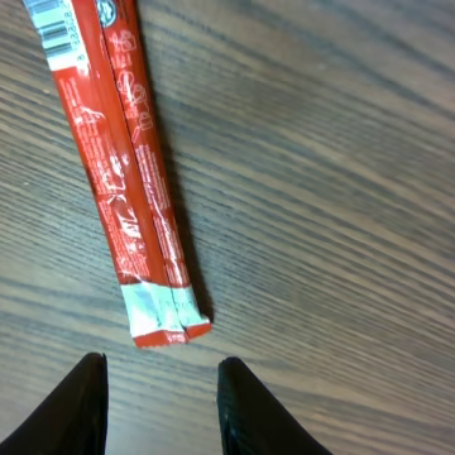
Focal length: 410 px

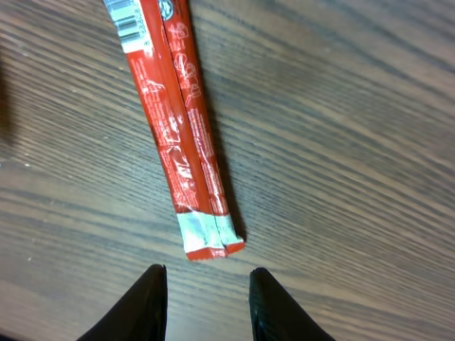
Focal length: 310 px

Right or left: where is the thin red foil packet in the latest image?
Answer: left
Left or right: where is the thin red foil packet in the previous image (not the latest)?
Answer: left
